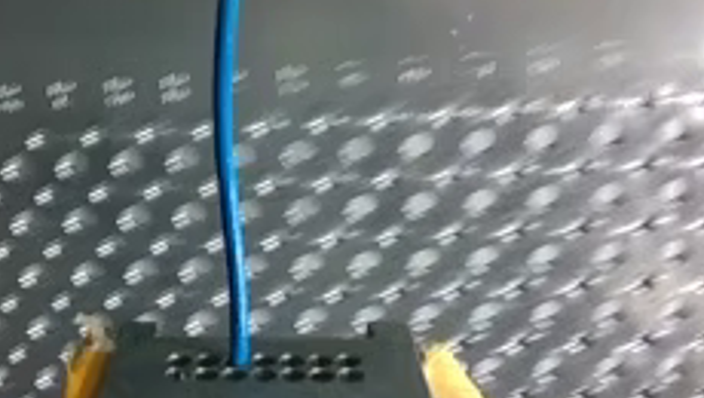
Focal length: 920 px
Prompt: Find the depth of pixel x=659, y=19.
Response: 30.1 cm

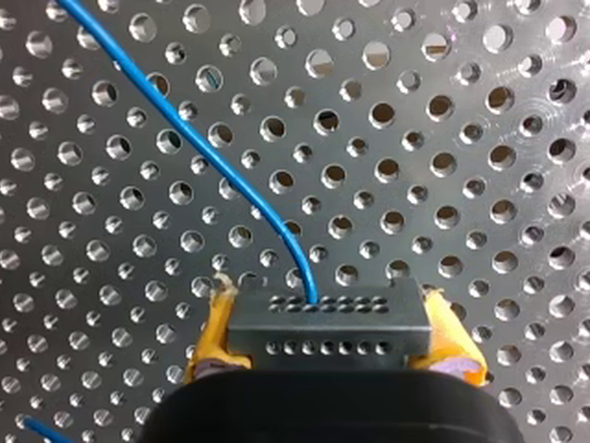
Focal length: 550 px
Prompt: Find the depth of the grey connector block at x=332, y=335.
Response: 11.0 cm

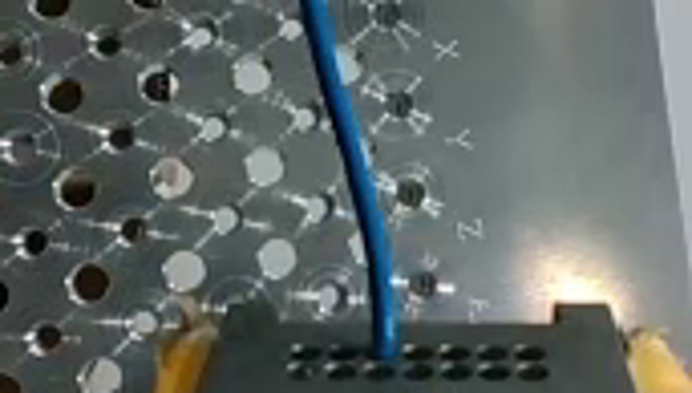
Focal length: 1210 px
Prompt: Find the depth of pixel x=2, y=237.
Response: 25.4 cm

